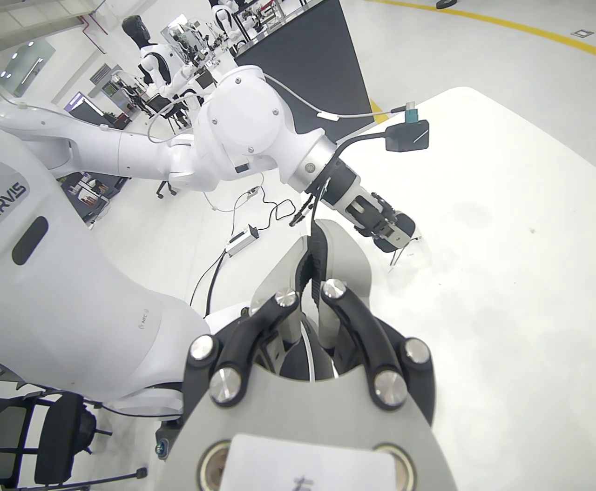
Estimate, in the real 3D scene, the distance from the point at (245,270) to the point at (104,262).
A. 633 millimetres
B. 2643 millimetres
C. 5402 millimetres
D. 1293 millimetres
D. 1293 millimetres
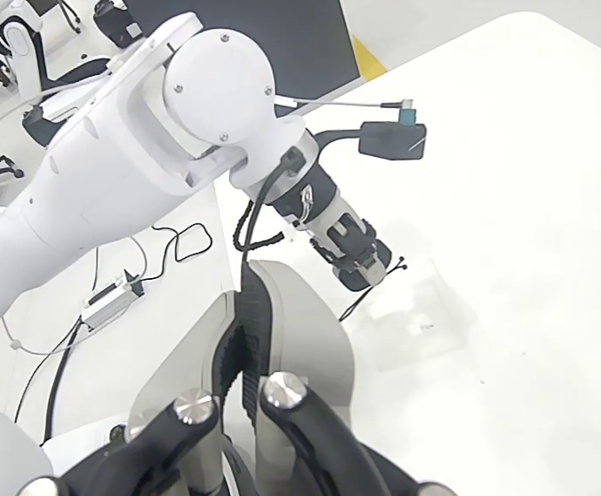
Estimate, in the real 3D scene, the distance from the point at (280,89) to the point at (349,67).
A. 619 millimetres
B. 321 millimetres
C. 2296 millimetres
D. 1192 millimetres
B. 321 millimetres
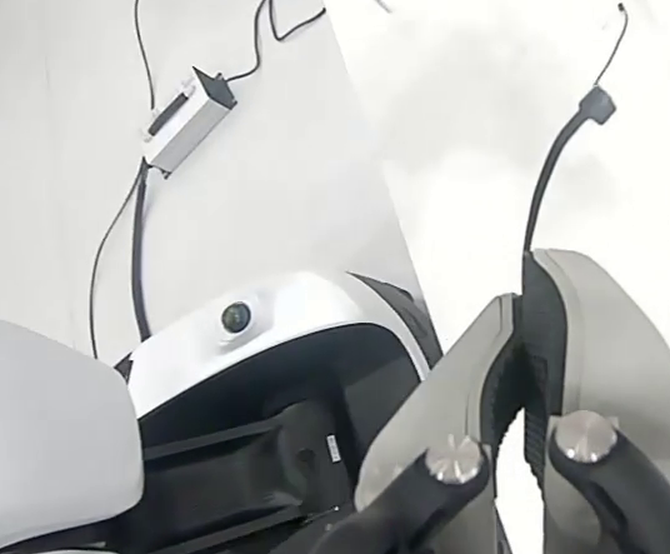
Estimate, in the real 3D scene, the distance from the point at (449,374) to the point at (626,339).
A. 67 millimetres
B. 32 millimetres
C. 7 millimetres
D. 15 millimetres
B. 32 millimetres
